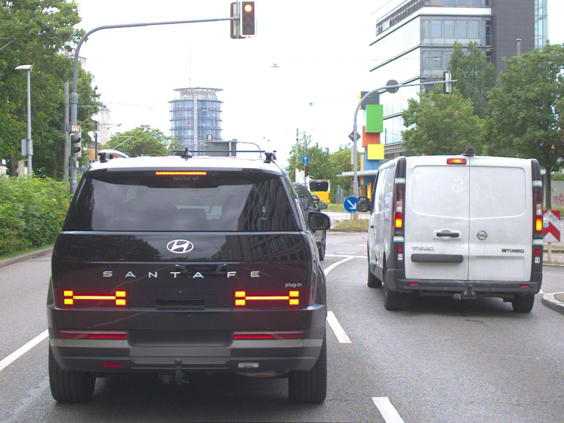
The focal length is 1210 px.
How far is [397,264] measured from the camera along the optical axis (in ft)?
48.2

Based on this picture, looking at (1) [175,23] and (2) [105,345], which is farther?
(1) [175,23]

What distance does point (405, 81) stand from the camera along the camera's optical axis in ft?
172

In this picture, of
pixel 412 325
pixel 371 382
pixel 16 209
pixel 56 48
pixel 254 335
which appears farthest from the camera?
pixel 56 48

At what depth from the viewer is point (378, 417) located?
818 centimetres

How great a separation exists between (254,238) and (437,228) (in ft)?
23.7

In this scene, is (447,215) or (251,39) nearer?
(447,215)

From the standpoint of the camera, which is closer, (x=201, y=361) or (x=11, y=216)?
(x=201, y=361)

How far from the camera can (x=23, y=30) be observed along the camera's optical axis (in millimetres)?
50350

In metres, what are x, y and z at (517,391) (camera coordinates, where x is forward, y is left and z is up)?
(9.17, -1.78, -1.35)

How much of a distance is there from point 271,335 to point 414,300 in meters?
7.76

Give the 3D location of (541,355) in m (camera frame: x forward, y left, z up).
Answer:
(11.30, -2.41, -1.33)

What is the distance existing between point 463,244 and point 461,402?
5.58 metres

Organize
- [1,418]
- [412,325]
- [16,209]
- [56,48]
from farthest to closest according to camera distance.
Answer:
[56,48] → [16,209] → [412,325] → [1,418]

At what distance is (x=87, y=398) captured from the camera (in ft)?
26.3

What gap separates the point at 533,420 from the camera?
8.22 m

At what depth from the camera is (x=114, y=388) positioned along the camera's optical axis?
8043 mm

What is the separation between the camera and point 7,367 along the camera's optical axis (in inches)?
406

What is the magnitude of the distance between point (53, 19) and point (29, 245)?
27393mm

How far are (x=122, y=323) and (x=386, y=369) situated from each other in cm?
347

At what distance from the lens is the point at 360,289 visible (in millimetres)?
18284

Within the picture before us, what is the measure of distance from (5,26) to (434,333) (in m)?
36.6

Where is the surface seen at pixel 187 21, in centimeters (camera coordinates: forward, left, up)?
(3245, 254, 509)
